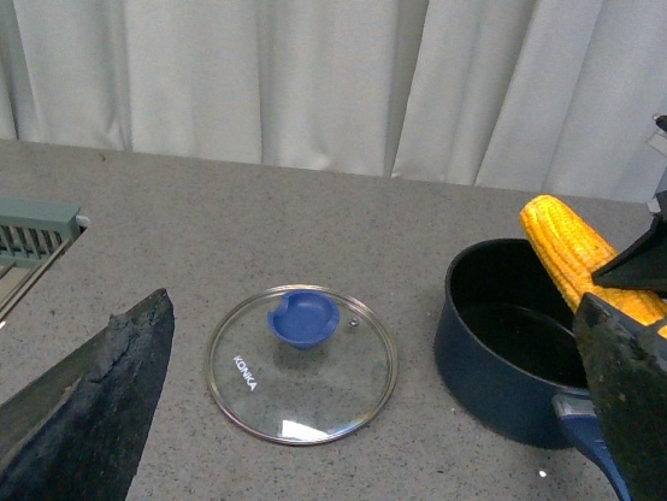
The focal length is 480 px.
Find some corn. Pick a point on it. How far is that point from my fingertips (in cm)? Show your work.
Where the fingertips would meet: pixel (374, 306), depth ≈ 10.2 cm
Corn: pixel (568, 247), depth ≈ 34.5 cm
Ahead = object depth − fingertip depth = 34.5 − 10.2 = 24.3 cm
Right of the fingertips ≈ 16.5 cm
Down from the fingertips ≈ 0.2 cm
Straight-line distance = √(ahead² + right² + down²) = √(24.3² + 16.5² + 0.2²) = 29.4 cm
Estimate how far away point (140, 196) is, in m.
0.647
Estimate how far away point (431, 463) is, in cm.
35.8
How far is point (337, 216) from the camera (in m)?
0.634
